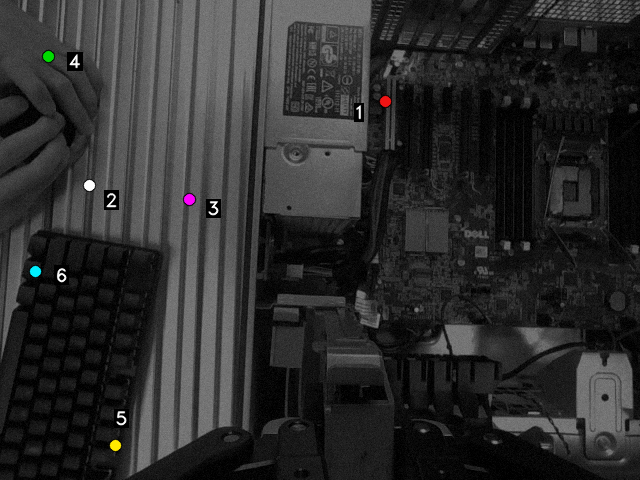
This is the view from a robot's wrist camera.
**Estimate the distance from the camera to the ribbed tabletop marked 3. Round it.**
Roughly 0.41 metres from the viewpoint.

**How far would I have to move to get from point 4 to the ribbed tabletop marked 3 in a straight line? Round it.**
The distance is about 0.18 metres.

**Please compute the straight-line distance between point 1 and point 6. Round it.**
roughly 0.37 metres

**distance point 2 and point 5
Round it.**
Somewhere around 0.26 metres.

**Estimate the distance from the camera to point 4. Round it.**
0.37 metres.

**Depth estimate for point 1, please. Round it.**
It's 0.39 metres away.

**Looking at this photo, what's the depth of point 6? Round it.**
Somewhere near 0.36 metres.

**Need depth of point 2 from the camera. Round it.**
It's about 0.41 metres away.

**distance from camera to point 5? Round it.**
Looks like 0.36 metres.

